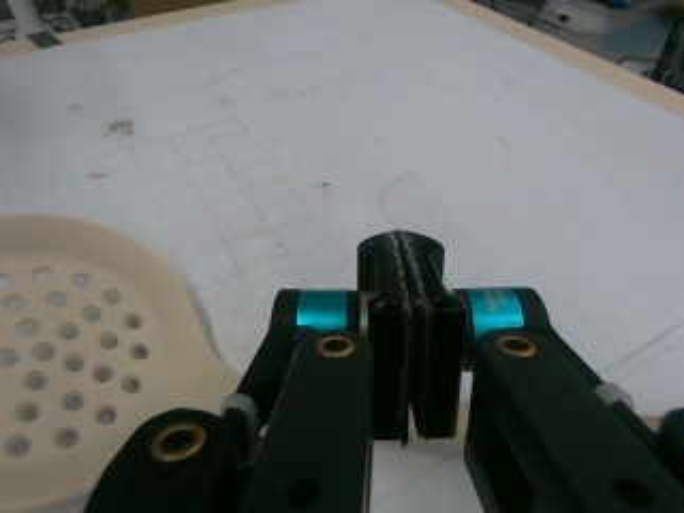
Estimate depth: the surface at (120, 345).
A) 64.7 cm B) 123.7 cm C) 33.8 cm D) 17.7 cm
D
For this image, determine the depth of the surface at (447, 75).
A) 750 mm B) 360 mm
B
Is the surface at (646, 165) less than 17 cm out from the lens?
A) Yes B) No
B
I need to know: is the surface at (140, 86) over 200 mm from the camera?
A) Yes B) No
A
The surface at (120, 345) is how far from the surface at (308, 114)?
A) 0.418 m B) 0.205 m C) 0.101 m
B
